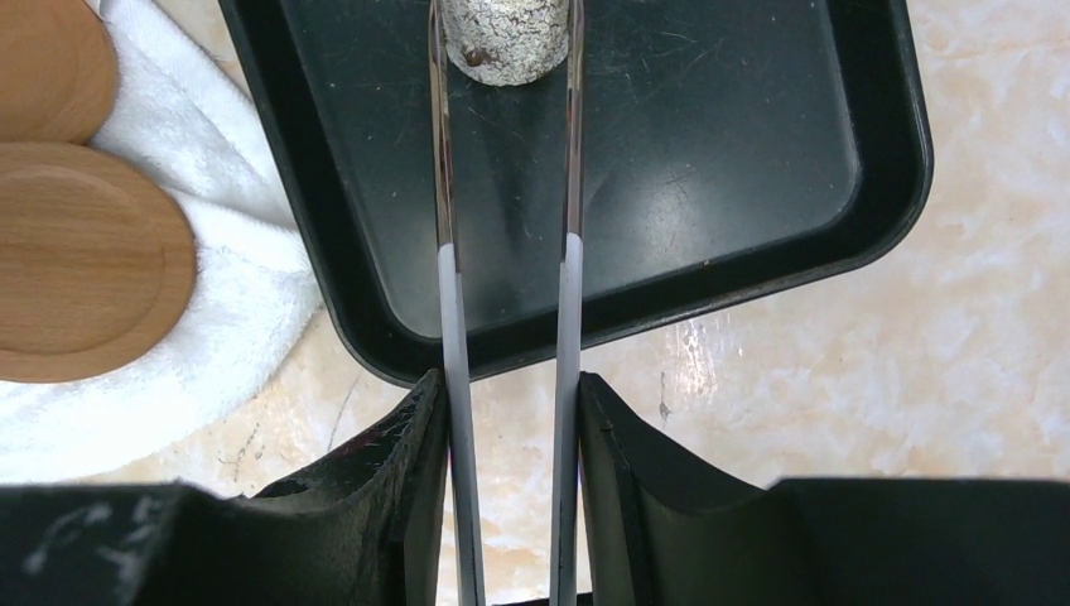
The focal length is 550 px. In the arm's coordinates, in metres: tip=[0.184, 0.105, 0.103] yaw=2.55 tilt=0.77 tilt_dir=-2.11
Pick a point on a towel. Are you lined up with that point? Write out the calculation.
Towel: pixel (83, 426)
Where the gripper would land, going straight down: (533, 338)
Offset right in the picture ≈ -0.185 m
Offset up in the picture ≈ -0.037 m
Picture right, in the arm's axes = (cos(yaw), sin(yaw)) = (cos(2.55), sin(2.55)) = (-0.830, 0.558)
Picture up, in the arm's axes = (-sin(yaw), cos(yaw)) = (-0.558, -0.830)
Move = offset right × picture right + offset up × picture up = -0.185 × (-0.830, 0.558) + (-0.037) × (-0.558, -0.830) = (0.174, -0.073) m
New position = tip + move = (0.184, 0.105) + (0.174, -0.073) = (0.358, 0.032) m
Distance to move = √(0.174² + (-0.073)²) = 0.189 m
Lined up (within 0.02 m)? 0.189 ≥ 0.02, so no
